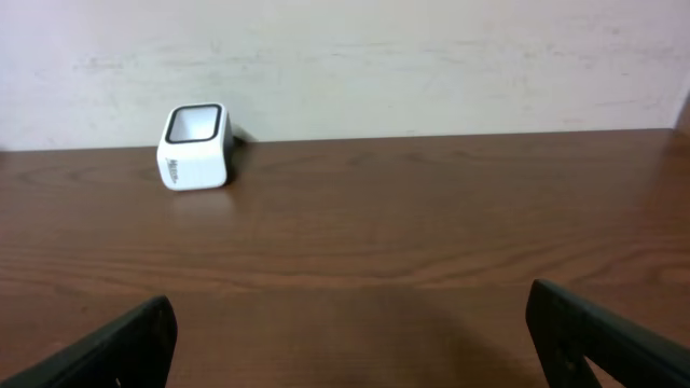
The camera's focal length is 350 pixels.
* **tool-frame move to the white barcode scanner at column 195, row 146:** Left 20 centimeters, then down 6 centimeters, then forward 37 centimeters
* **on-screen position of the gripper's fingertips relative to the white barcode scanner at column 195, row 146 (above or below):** Below
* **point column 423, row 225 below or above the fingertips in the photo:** Above
